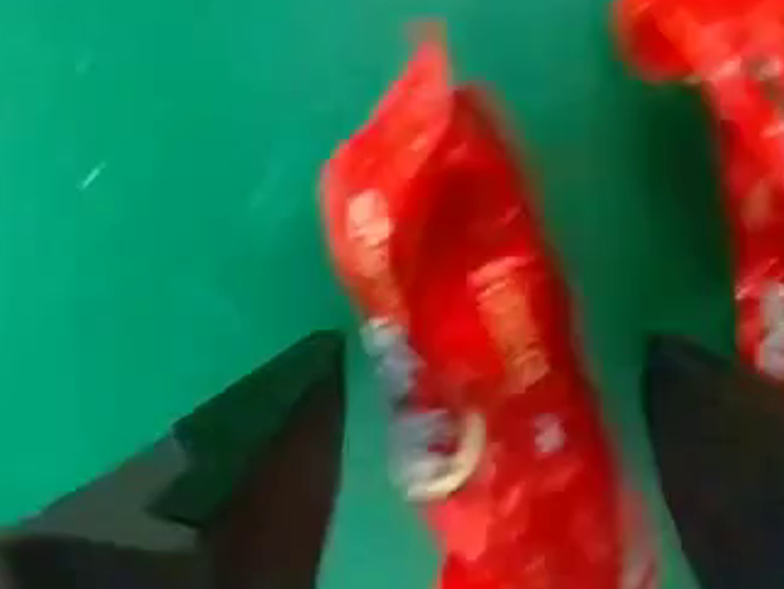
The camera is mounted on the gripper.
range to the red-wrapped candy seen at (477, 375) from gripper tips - 16 mm
